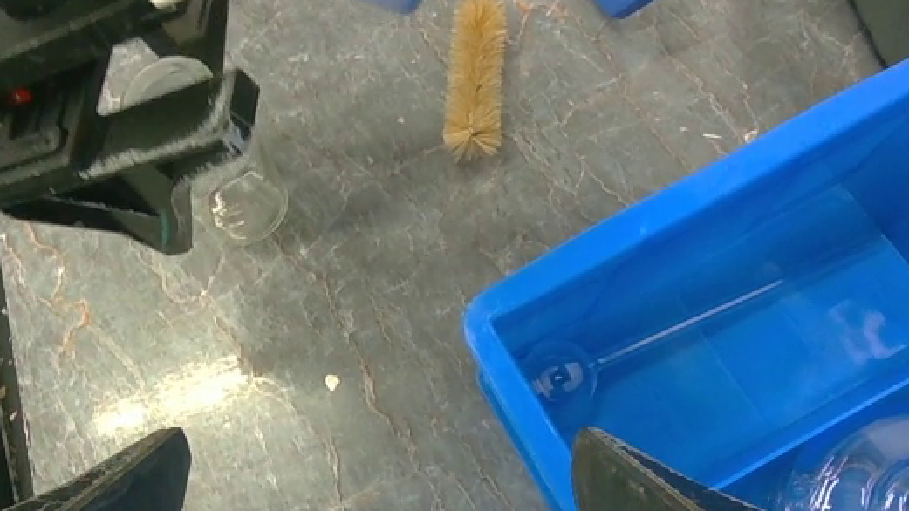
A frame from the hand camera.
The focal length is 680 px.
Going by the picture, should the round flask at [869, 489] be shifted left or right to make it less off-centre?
left
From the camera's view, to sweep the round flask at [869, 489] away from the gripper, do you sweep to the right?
yes
